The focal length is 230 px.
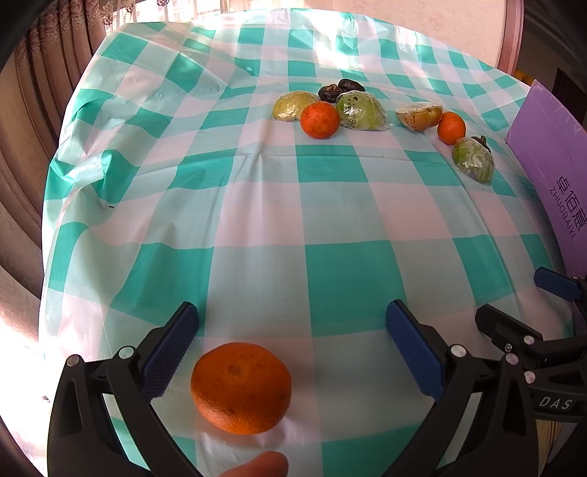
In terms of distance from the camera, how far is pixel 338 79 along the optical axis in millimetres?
363

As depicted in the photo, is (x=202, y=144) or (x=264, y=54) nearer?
(x=202, y=144)

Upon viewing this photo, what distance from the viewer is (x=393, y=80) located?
1.232 ft

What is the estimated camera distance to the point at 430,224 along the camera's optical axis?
0.15 metres

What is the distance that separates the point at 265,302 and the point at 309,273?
3.0 centimetres

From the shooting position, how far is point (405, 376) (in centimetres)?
9.2

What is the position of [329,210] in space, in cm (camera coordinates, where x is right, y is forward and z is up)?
(2.6, 15.5, 2.1)

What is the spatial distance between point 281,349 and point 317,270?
49mm

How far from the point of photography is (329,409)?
8.5 centimetres

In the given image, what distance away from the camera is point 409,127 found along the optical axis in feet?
0.74

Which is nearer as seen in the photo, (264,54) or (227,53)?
(227,53)

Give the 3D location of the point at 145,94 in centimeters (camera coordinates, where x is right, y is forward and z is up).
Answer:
(-20.4, 21.5, 20.3)

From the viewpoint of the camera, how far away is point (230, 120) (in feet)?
0.79

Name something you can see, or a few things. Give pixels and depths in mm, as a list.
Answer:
- checked cloth [257,220]: 150 mm
- orange [241,388]: 68 mm

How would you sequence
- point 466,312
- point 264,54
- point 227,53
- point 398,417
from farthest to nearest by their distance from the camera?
point 264,54
point 227,53
point 466,312
point 398,417

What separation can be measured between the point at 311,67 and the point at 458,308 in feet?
1.61

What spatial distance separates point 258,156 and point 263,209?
0.07 metres

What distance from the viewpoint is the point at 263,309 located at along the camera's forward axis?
0.380 ft
